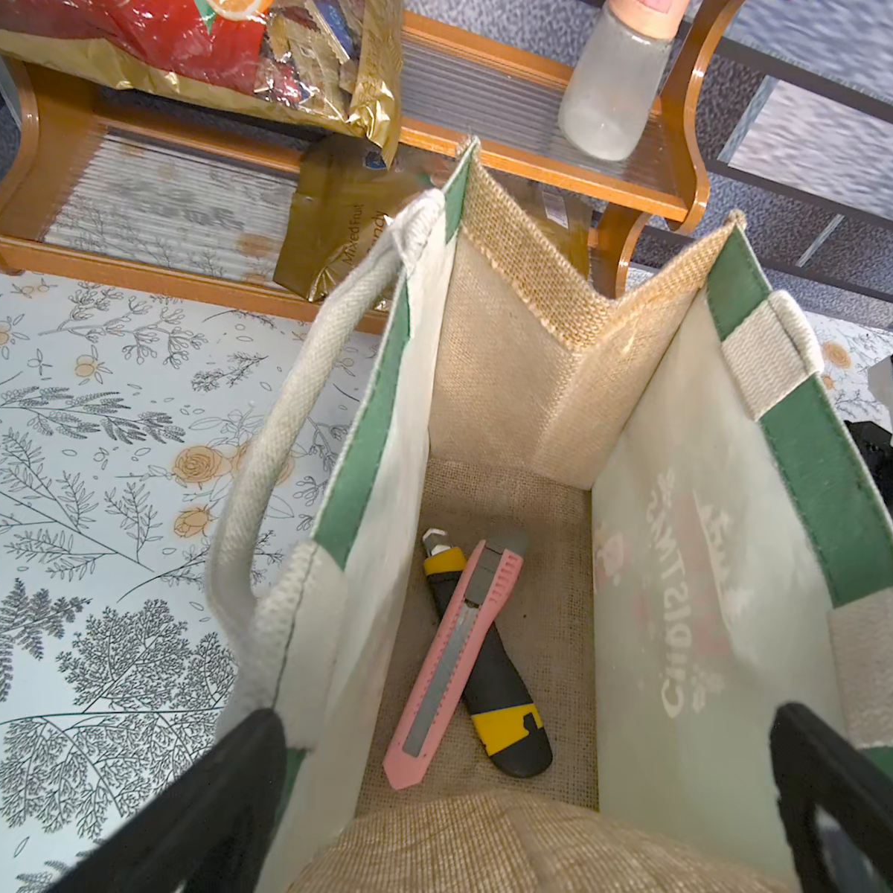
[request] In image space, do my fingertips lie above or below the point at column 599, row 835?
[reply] In the image, the fingertips are above the point at column 599, row 835.
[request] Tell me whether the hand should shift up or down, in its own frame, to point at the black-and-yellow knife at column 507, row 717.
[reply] Go down.
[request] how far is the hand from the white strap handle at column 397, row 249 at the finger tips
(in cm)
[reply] 13.3 cm, roughly.
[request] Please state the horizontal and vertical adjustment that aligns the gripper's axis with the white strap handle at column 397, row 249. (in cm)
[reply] Go 4.0 cm left and 6.7 cm up.
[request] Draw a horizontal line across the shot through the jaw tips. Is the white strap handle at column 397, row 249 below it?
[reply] No.
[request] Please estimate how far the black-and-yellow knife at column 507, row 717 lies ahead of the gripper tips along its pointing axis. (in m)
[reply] 0.135 m forward.
